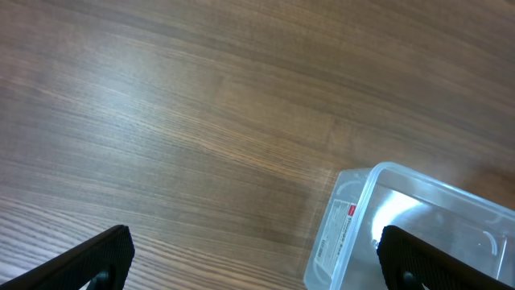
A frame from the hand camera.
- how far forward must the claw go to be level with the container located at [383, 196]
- 0.23 metres or so.
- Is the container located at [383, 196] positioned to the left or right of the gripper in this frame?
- The answer is right.
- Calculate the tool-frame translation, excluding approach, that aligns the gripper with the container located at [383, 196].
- You'd move 0.18 metres right and 0.15 metres down.
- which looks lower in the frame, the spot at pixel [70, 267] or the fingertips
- In the frame, the spot at pixel [70, 267] appears lower than the fingertips.
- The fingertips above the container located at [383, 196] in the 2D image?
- No.
